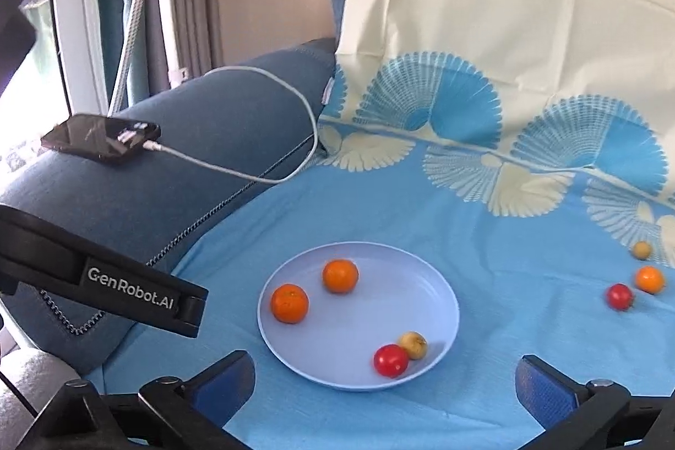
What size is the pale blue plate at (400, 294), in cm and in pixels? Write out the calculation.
True span ≈ 19.3 cm
Opposite edges: (257, 316), (458, 316)
Span in the image = 458 - 257 = 201 px
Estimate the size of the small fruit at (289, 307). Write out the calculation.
True span ≈ 3.8 cm
Opposite edges: (289, 284), (289, 323)
Span in the image = 323 - 284 = 39 px
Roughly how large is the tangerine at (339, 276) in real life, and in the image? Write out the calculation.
True span ≈ 3.8 cm
Opposite edges: (322, 276), (358, 276)
Span in the image = 358 - 322 = 36 px
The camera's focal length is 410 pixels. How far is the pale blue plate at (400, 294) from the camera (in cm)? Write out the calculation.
Distance from the camera = focal length × true span / span in the image = 410 × 19.3 / 201 = 39.4 cm
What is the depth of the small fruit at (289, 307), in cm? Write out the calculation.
Distance from the camera = focal length × true span / span in the image = 410 × 3.8 / 39 = 39.9 cm
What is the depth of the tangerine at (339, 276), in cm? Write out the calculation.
Distance from the camera = focal length × true span / span in the image = 410 × 3.8 / 36 = 43.3 cm
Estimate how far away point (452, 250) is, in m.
0.50
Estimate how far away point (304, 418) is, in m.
0.32
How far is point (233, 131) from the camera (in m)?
0.49
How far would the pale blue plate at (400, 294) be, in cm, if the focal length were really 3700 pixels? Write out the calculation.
Distance from the camera = focal length × true span / span in the image = 3700 × 19.3 / 201 = 355.3 cm
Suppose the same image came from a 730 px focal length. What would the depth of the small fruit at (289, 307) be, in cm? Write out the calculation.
Distance from the camera = focal length × true span / span in the image = 730 × 3.8 / 39 = 71.1 cm
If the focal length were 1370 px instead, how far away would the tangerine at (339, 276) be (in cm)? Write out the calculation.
Distance from the camera = focal length × true span / span in the image = 1370 × 3.8 / 36 = 144.6 cm
